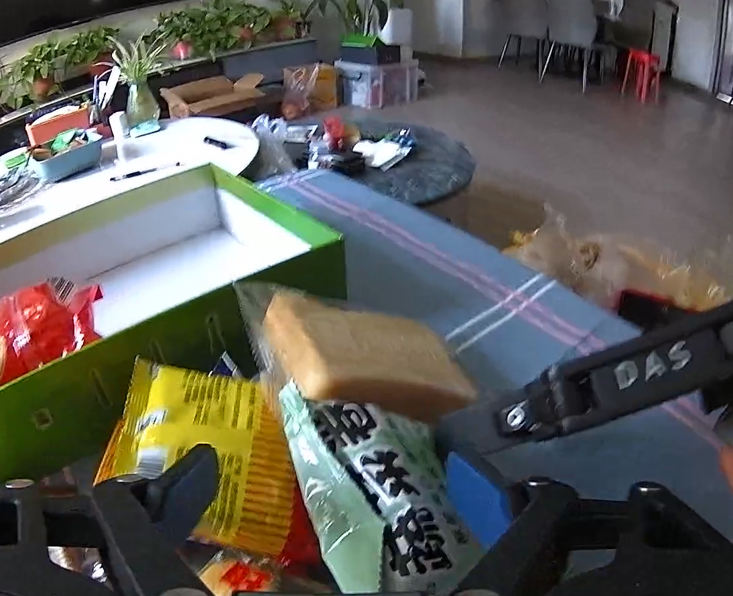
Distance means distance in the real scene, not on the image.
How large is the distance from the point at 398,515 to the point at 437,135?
4.100 ft

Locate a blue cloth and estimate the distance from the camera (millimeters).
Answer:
(463, 265), 395 millimeters

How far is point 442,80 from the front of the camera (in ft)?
11.45

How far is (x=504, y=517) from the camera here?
96mm

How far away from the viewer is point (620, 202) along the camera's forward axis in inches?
75.33

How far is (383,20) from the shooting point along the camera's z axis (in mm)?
2768

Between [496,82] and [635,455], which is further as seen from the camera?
[496,82]

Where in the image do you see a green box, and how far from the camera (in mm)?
(76, 405), 225 mm

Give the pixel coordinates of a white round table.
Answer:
(195,157)

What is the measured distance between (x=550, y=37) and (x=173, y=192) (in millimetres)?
4114

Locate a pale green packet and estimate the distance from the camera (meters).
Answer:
(376,479), 0.138 meters

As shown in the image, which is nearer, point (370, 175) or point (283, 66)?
point (370, 175)

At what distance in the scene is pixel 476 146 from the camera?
231.8 cm

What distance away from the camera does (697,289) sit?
459mm

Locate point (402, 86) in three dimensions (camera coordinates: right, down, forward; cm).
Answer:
(22.5, -124.6, 278.6)

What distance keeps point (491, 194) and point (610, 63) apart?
11.161 ft

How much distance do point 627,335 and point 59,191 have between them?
0.97m

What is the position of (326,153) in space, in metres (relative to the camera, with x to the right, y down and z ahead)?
(-0.076, -0.286, 0.969)

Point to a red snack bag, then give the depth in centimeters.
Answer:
(34, 325), 24.1 centimeters

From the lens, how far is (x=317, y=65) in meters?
2.54

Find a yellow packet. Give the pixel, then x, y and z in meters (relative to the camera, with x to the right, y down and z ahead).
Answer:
[208, 426], at (-0.063, 0.051, 0.190)

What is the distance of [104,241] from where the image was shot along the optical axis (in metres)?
0.39

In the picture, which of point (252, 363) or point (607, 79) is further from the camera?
point (607, 79)
